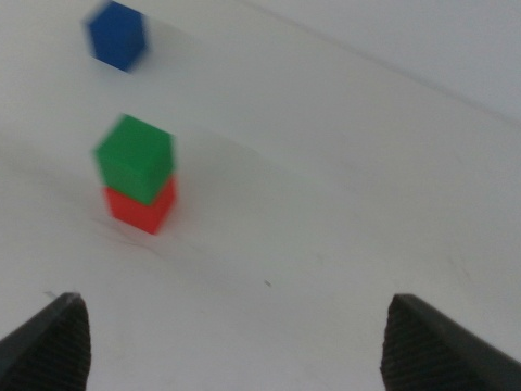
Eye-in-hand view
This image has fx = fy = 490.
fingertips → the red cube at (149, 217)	358 mm
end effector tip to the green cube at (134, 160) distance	303 mm
